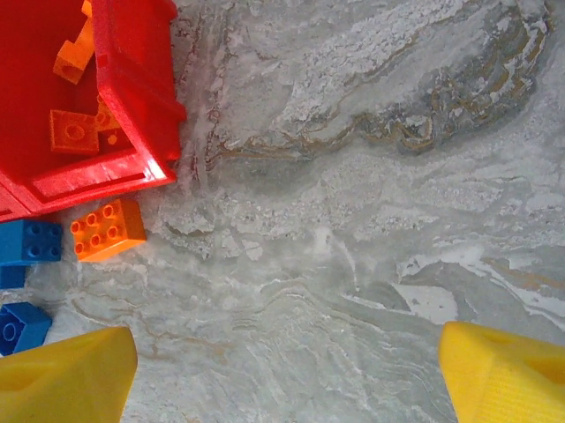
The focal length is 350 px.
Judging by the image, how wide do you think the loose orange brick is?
2.0 in
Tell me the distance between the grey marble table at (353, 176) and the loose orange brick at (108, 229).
6.7 in
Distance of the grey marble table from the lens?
8.3 in
